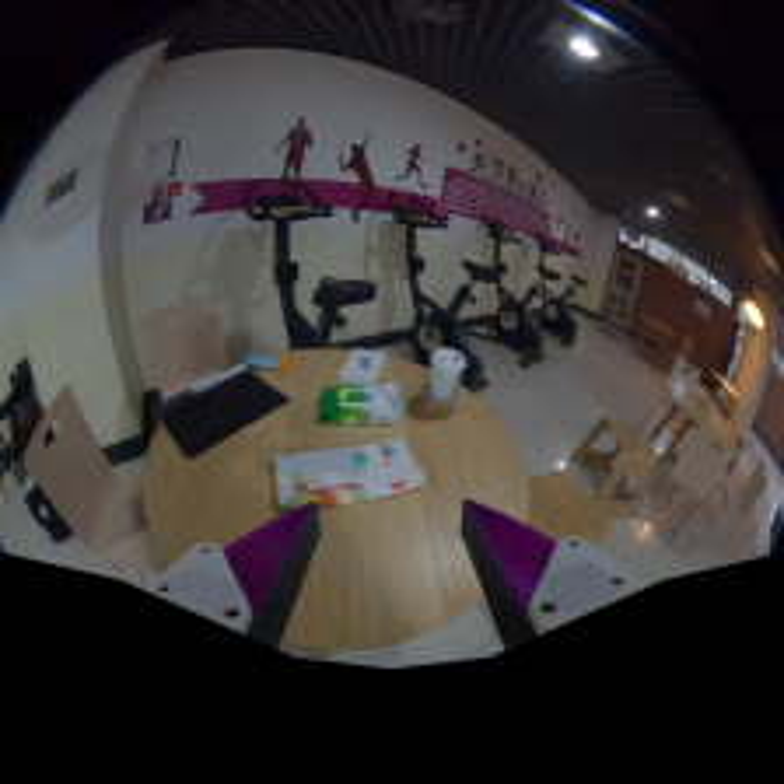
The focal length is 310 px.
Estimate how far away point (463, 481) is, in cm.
62.7
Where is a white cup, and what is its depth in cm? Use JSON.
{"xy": [446, 379], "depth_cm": 77.2}
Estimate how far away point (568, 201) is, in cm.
392.2
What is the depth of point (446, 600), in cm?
39.5
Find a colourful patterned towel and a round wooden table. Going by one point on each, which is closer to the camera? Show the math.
Colourful patterned towel: pixel (351, 467), depth: about 60.4 cm
Round wooden table: pixel (404, 544), depth: about 48.5 cm
Compare the depths: 48.5 < 60.4
Closer: round wooden table
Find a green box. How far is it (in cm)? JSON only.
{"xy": [358, 404], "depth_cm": 74.6}
